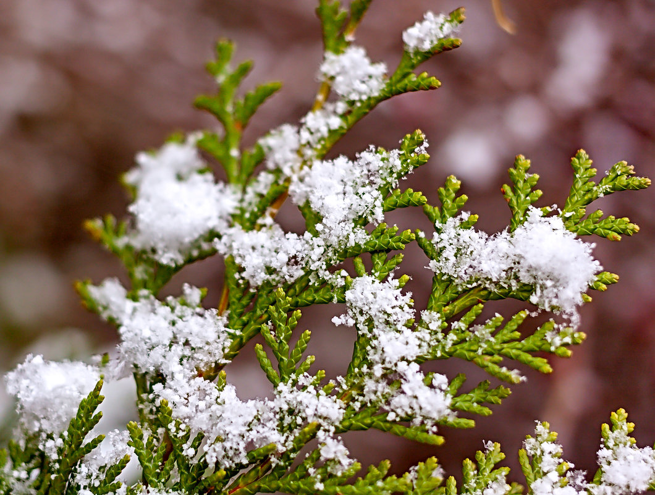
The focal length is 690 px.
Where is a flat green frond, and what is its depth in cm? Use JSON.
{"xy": [521, 191], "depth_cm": 10.7}
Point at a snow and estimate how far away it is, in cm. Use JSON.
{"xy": [519, 261], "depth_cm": 10.0}
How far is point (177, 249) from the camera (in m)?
0.113
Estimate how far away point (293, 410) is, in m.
0.102
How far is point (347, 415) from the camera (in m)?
0.101
